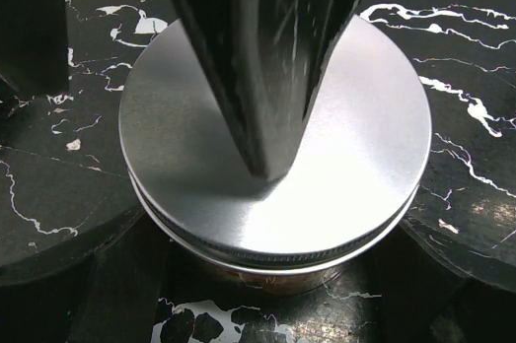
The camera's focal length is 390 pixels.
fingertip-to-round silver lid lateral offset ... right: 0.018 metres
